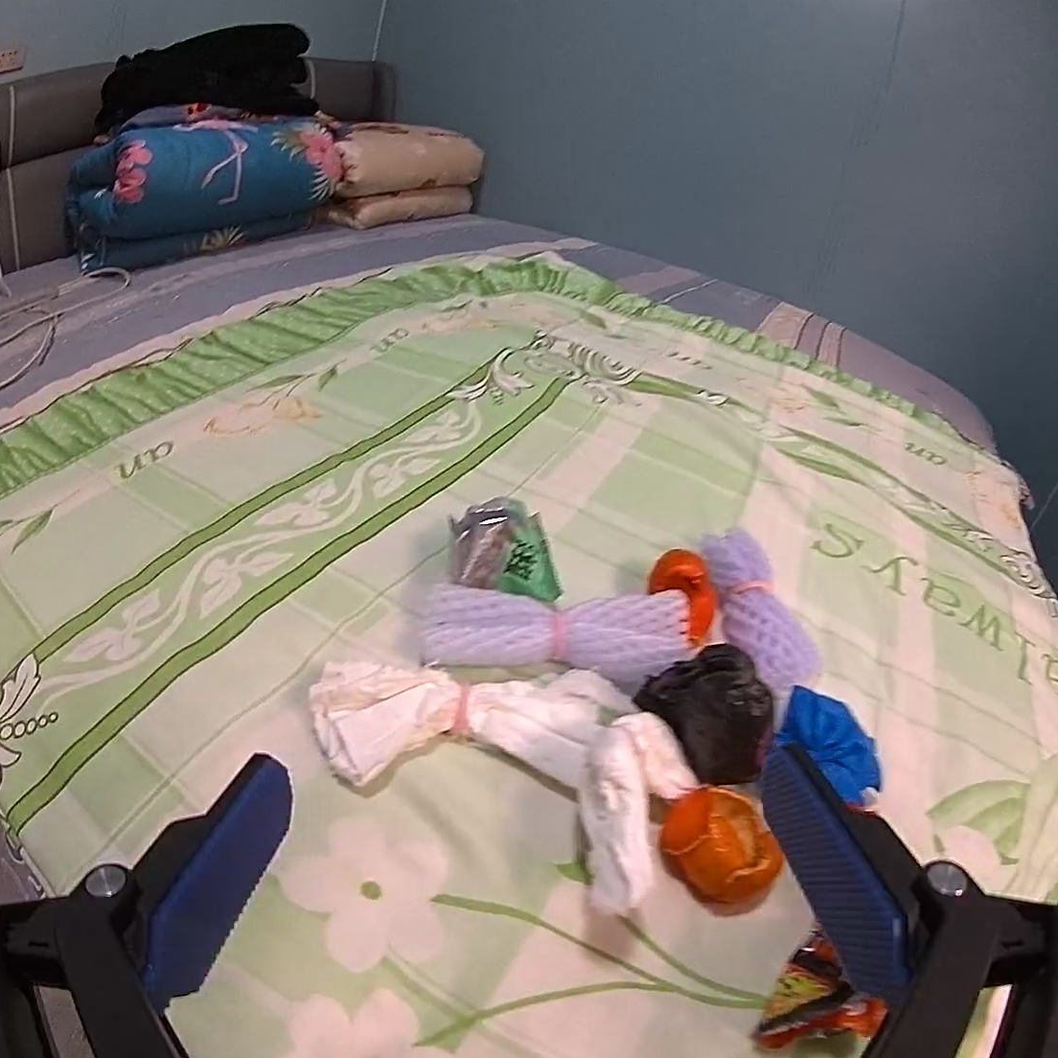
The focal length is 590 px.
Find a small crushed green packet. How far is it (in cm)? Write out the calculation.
Position in the image: (501, 547)
Opposite edges: (451, 552), (549, 549)
Size in the image = √((549 - 451)² + (552 - 549)²) = 98 px
Real size ≈ 6.3 cm
Depth = focal length · real size / size in the image = 590 · 6.3 / 98 = 37.9 cm
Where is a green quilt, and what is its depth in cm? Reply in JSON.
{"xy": [139, 573], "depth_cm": 33.5}
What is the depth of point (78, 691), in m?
0.258
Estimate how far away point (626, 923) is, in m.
0.228
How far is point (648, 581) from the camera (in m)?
0.414
